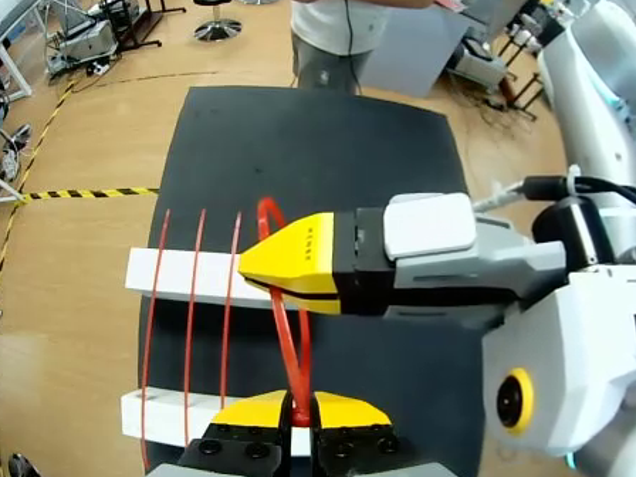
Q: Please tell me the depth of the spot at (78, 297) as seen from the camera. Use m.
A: approx. 1.10 m
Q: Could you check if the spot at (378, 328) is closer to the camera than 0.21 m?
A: no
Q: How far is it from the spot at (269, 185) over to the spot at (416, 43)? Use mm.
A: approx. 1510 mm
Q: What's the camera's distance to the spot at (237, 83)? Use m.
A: approx. 1.65 m
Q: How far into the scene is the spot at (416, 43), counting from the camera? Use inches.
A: approx. 56 in
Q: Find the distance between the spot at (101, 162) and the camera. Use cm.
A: approx. 134 cm
